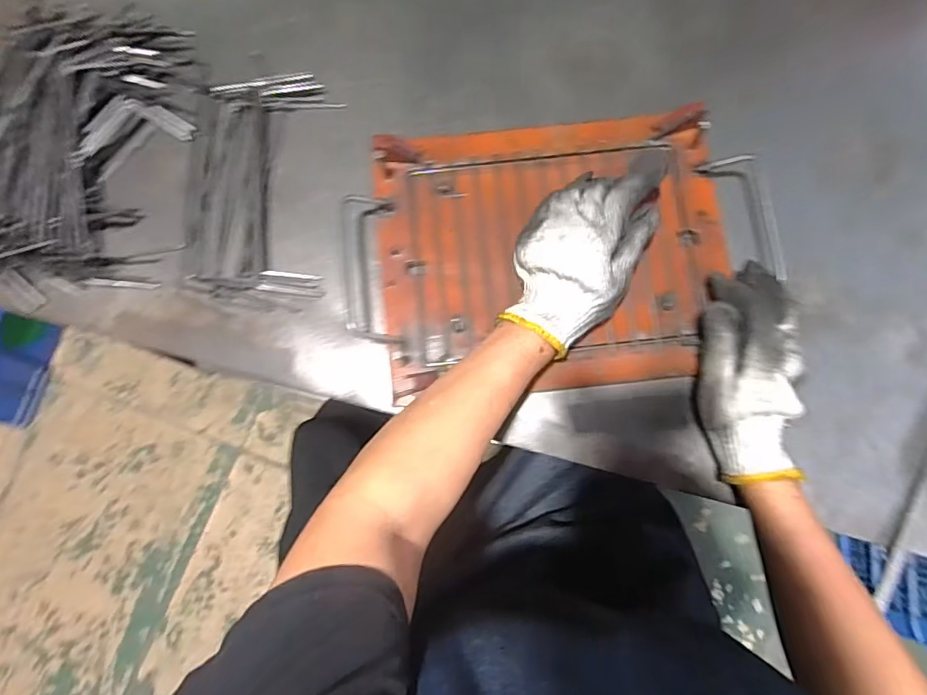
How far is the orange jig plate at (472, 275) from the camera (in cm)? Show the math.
Endpoints: (379, 273), (727, 239)
True span ≈ 30.8 cm
Span in the image = sqrt((727 - 379)^2 + (273 - 239)^2) = 350 px
Focal length ≈ 530 px
Distance = focal length * true span / span in the image = 530 * 30.8 / 350 = 46.6 cm
